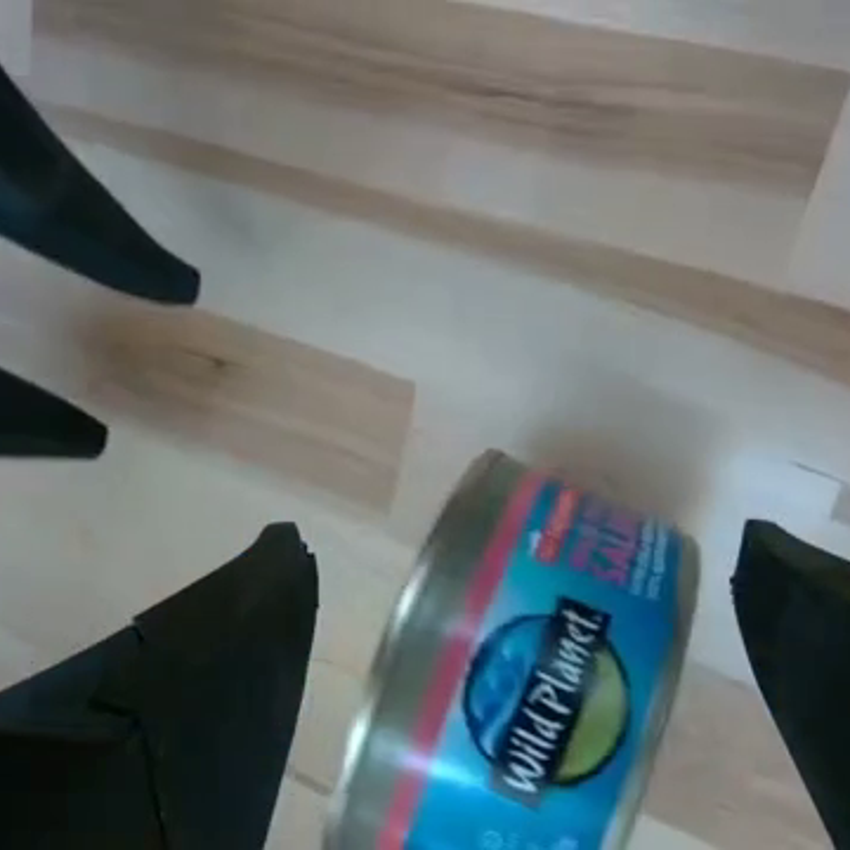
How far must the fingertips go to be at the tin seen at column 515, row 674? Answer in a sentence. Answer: The straight-line distance between the gripper tips and the tin seen at column 515, row 674 is 18 millimetres.
